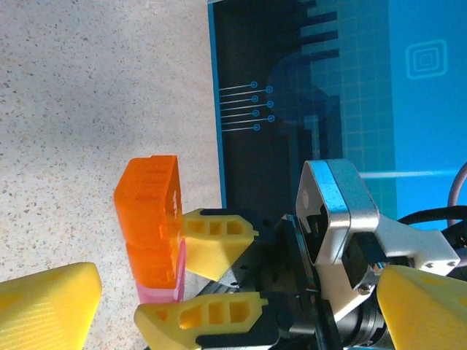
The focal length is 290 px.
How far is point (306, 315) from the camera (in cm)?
14.6
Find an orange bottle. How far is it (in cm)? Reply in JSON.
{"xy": [147, 196], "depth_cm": 11.0}
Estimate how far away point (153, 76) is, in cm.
46.2
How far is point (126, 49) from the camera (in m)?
0.403
